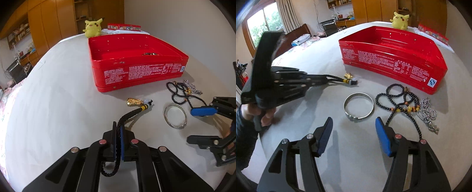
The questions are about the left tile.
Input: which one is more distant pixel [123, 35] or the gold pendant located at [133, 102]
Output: pixel [123, 35]
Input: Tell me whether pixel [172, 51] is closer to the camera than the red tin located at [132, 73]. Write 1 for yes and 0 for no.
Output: 0
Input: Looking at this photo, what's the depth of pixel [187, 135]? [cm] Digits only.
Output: 11.1
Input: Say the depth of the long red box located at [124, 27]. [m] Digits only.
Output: 0.565
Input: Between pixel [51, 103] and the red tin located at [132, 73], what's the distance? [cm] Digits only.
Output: 18.1
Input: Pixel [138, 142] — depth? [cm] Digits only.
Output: 7.7
